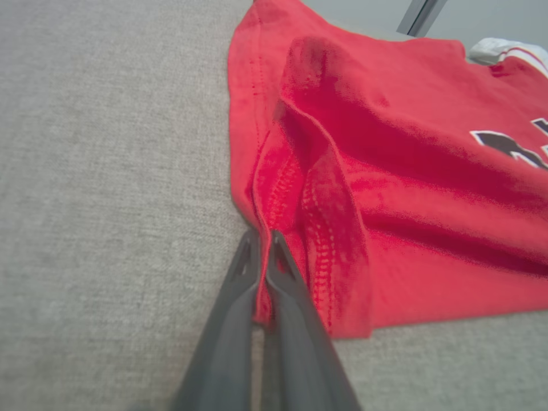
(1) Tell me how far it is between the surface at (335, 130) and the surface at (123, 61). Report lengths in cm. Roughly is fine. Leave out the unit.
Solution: 11
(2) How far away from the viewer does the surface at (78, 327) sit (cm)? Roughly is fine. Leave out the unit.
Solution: 7
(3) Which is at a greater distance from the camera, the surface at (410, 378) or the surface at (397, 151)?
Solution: surface at (397, 151)
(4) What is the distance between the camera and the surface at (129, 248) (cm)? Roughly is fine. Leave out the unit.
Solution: 9
